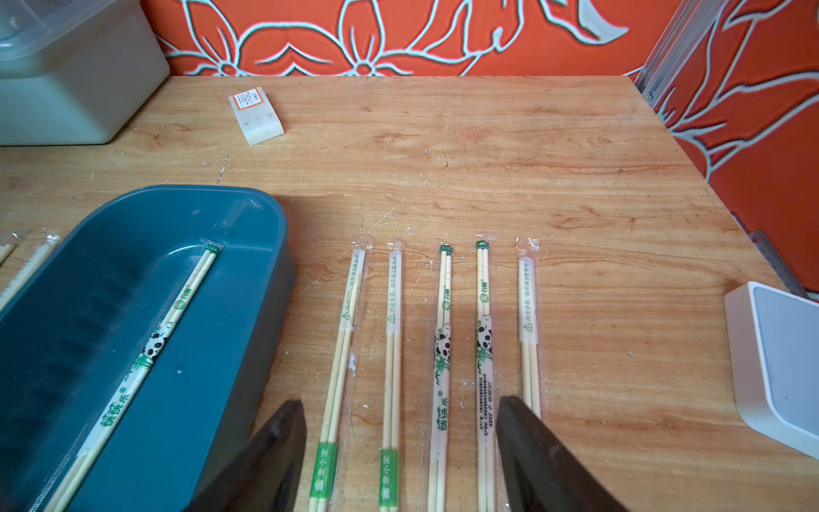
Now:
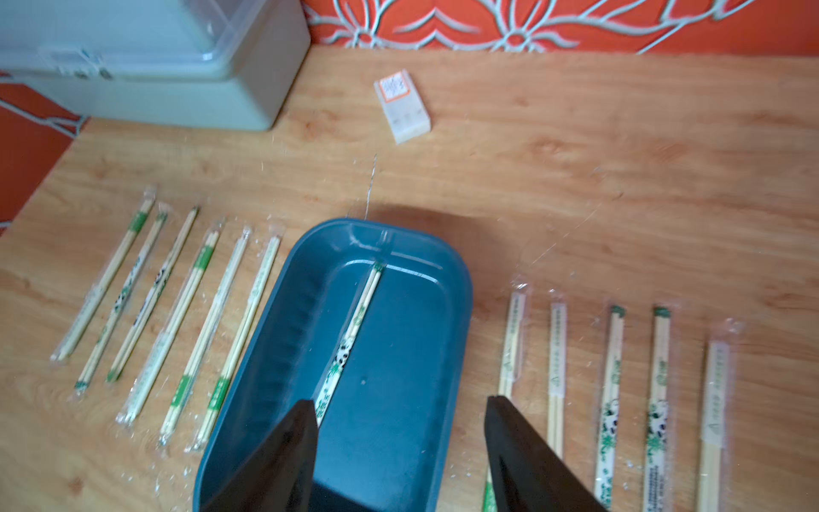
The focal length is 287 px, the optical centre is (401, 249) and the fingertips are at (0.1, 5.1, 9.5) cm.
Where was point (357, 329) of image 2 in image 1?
[180, 314]
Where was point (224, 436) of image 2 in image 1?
out of view
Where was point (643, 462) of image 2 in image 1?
[475, 376]
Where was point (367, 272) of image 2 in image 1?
[200, 255]
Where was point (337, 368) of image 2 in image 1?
[144, 360]
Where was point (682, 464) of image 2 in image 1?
[508, 370]
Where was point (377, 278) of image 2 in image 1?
[211, 259]
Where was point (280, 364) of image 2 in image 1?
[58, 371]
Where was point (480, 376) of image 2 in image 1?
[320, 335]
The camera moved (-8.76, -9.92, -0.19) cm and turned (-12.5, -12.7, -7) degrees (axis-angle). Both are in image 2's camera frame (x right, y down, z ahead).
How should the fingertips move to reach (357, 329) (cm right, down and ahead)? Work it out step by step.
Match in image 1: (180, 314)
Lens distortion: small
Without the rotation = (180, 314) rotated by (12.5, 12.7, 7) degrees = (268, 226)
Disparity in y = 226 - 329 = -103 px
Pixels from centre = 226 - 249 = -23 px
Depth = (focal length * move down - pixels from centre * move ahead) / disparity = (287 * (-9.92) - (-23) * (-0.19)) / (-103) = (-2847.04 - 4.37) / (-103) = -2851.41 / (-103) = 27.7 cm
Right of the camera: about -4.2 cm
Down from the camera: about 7.2 cm
From the fingertips = (right, down, depth) - fingertips = (-4.2, 7.2, 27.7) - (0.1, 5.1, 9.5) = (-4.3, 2.1, 18.2) cm
Between the fingers? no
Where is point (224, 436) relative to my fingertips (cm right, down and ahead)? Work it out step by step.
Match in image 1: out of view, so can't triangulate
Estimated depth: about 22.0 cm
Right of the camera: about -13.6 cm
Down from the camera: about 13.4 cm
From the fingertips = (right, down, depth) - fingertips = (-13.6, 13.4, 22.0) - (0.1, 5.1, 9.5) = (-13.7, 8.3, 12.5) cm
Between the fingers? no
